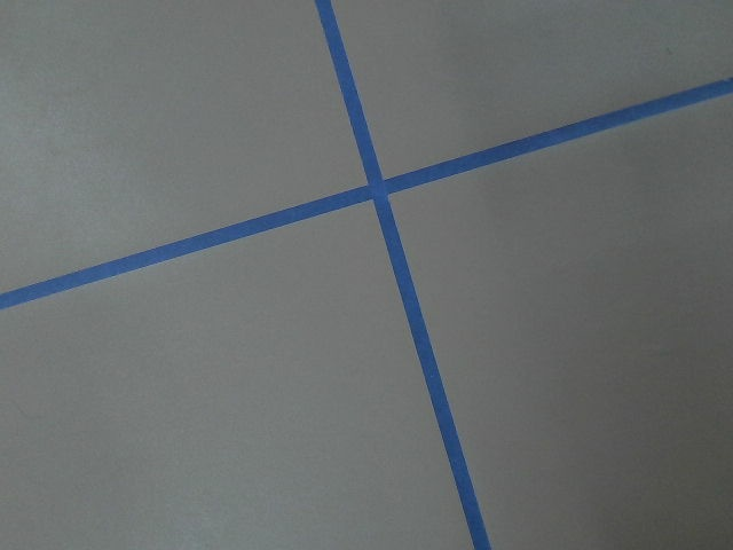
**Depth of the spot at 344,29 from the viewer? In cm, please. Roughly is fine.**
35

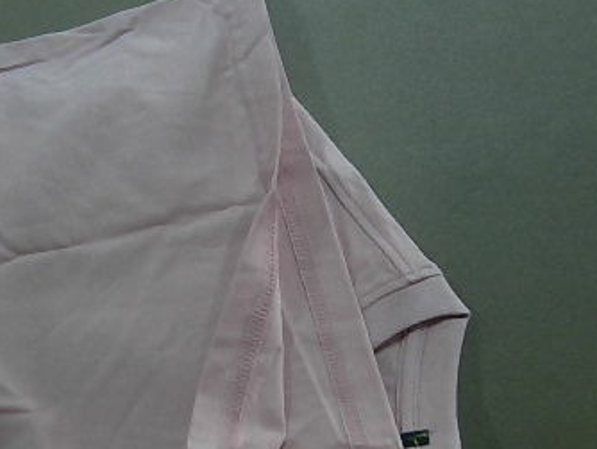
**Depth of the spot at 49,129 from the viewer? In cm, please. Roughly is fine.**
38

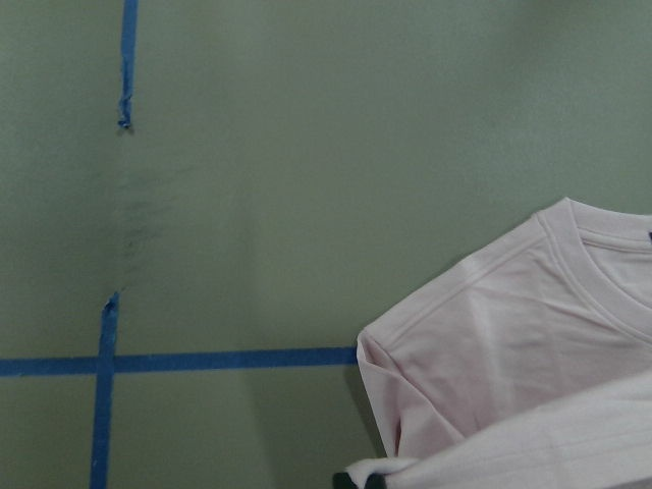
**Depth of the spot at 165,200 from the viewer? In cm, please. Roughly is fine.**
30

